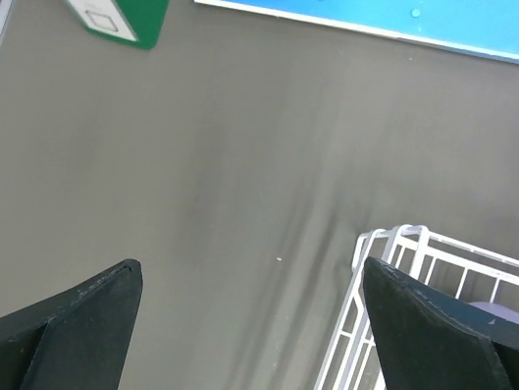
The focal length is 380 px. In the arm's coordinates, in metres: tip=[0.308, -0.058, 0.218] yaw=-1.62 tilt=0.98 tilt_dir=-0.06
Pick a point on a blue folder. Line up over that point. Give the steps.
Blue folder: pixel (494, 21)
Spot straight below the gripper: (251, 263)
Gap right in the image ≈ 0.222 m
Gap up in the image ≈ 0.218 m
Image right, in the arm's axes = (cos(yaw), sin(yaw)) = (cos(-1.62), sin(-1.62)) = (-0.049, -0.999)
Image up, in the arm's axes = (-sin(yaw), cos(yaw)) = (0.999, -0.049)
Move = gap right × image right + gap up × image up = 0.222 × (-0.049, -0.999) + 0.218 × (0.999, -0.049) = (0.207, -0.232) m
Target = tip + move = (0.308, -0.058) + (0.207, -0.232) = (0.515, -0.290) m
Length of the move = √(0.207² + (-0.232)²) = 0.311 m
Lined up before moving (within 0.02 m)? 0.311 ≥ 0.02, so no
